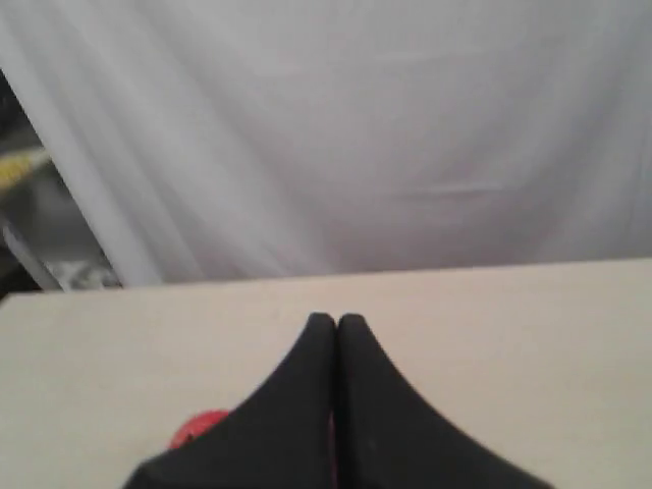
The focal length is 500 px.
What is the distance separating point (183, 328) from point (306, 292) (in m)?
0.178

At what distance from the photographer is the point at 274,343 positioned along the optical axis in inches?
24.31

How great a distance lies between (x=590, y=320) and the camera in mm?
514

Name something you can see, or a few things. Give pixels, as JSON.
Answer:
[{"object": "grey-blue cloth backdrop", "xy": [357, 122]}]

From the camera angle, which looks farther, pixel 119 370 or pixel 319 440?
pixel 119 370

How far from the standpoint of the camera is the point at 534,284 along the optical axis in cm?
57.6

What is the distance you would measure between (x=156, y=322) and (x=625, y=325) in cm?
58.7

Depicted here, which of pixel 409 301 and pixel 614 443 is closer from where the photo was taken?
pixel 614 443

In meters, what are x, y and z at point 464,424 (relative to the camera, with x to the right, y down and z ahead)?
(0.127, 0.183, 0.462)

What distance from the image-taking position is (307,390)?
81 mm

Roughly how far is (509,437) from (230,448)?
442mm

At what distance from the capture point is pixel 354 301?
64.3cm

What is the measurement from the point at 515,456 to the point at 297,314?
309 mm

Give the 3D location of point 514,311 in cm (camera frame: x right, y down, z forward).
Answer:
(20.9, 9.5, 55.4)

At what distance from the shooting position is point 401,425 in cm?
7.1

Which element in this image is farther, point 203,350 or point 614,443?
point 203,350

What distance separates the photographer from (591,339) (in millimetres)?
495

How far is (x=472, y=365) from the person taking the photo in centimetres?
51.0
